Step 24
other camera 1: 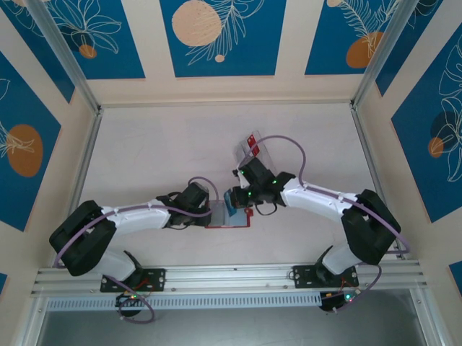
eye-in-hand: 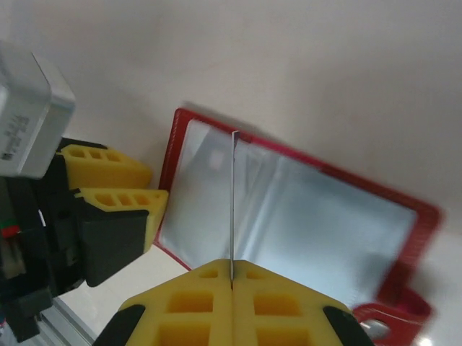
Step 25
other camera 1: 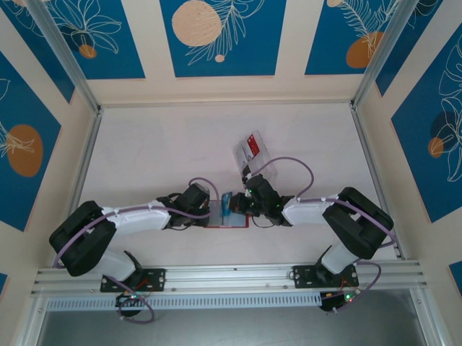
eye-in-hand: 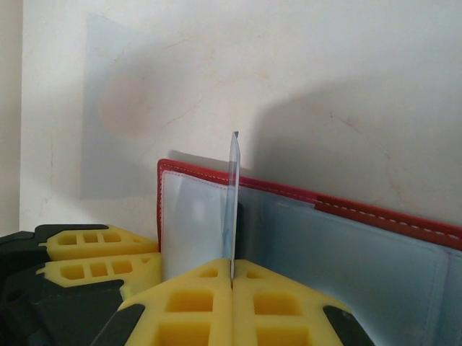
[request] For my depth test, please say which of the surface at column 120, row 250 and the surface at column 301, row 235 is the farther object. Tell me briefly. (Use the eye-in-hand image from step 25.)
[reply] Farther: the surface at column 120, row 250
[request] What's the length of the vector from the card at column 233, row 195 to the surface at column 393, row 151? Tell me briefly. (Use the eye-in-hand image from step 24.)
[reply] Around 90 mm, point to point.
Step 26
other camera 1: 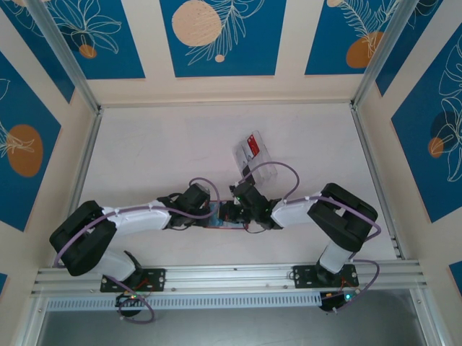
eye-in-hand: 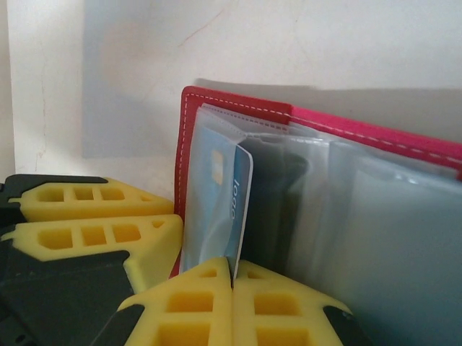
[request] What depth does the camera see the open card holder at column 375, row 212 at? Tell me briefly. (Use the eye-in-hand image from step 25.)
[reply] I'd say 93 mm.
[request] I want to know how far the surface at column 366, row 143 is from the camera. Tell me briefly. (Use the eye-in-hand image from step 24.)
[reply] Maybe 142 mm.
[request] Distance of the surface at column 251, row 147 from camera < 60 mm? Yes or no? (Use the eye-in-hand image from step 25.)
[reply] No
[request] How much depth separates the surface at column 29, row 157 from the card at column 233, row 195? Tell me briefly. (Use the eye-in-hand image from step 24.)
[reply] The gap is 64 mm.
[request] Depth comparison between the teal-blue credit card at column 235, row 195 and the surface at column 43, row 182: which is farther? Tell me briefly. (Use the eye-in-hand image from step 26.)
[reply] The surface at column 43, row 182 is further.
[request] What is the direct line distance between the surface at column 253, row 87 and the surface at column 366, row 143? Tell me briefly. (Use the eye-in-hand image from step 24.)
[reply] About 71 mm apart.
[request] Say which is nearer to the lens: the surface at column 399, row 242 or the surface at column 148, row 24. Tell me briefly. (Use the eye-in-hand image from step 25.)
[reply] The surface at column 399, row 242 is nearer.
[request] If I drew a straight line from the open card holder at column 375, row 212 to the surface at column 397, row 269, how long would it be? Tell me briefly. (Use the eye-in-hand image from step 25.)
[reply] About 19 mm apart.
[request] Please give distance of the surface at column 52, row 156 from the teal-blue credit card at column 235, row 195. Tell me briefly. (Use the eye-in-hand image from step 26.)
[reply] Looks like 287 mm.
